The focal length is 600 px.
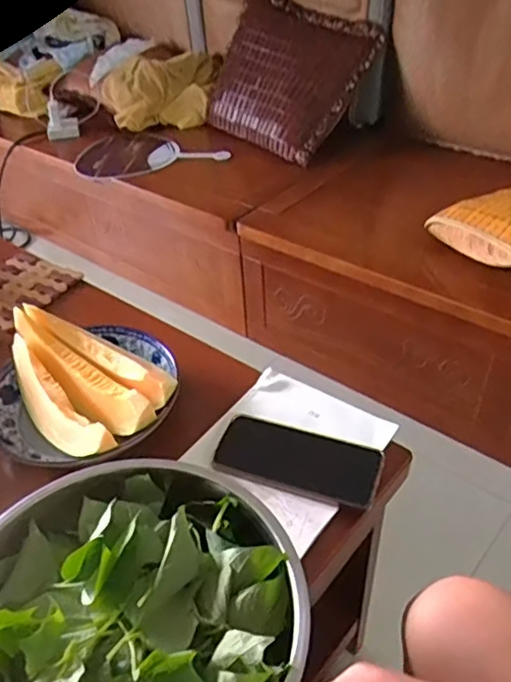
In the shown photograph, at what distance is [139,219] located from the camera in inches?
55.91

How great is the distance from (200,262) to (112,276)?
16.06 inches

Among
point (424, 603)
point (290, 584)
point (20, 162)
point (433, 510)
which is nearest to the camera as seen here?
point (290, 584)

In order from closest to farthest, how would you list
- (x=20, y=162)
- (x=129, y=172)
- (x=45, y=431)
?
(x=45, y=431) → (x=129, y=172) → (x=20, y=162)

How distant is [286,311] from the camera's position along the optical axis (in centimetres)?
125.0

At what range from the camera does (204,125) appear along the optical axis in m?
1.546

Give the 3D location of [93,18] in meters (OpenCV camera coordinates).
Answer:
(-0.475, -0.937, 1.785)

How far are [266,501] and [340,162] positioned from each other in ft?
3.455

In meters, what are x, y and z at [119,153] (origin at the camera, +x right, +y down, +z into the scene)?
(-0.334, -0.457, 1.481)

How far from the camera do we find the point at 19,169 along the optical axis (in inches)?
65.55

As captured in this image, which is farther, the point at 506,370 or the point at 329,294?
the point at 329,294

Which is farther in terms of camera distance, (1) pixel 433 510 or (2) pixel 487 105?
(2) pixel 487 105

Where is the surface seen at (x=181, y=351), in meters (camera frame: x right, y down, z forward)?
(-0.096, 0.014, 0.769)

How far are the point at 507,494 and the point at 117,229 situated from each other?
1082 millimetres

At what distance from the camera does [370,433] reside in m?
0.608

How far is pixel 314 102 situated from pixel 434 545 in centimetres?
92.1

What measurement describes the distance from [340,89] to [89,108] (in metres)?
0.745

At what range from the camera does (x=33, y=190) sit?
5.588ft

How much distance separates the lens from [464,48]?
3.831 ft

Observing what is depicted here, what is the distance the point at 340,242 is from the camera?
1313 mm

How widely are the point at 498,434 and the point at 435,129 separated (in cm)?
63.1

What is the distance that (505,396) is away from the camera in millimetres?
981

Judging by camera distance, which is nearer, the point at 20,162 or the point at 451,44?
the point at 451,44
